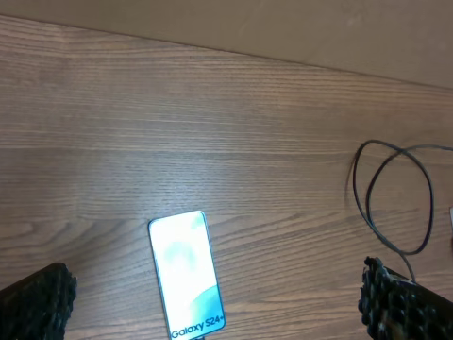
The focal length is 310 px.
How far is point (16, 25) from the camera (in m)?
0.38
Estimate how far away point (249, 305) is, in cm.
43.2
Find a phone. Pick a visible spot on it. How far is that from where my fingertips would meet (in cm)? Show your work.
Where the fingertips would meet: pixel (217, 279), depth ≈ 9.5 cm
Phone: pixel (178, 232), depth ≈ 40.2 cm
Forward = object depth − fingertip depth = 40.2 − 9.5 = 30.7 cm
Right of the fingertips ≈ -5.4 cm
Down from the fingertips ≈ 4.8 cm
Total distance = √(forward² + right² + down²) = √(30.7² + (-5.4)² + 4.8²) = 31.5 cm
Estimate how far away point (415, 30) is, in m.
0.46
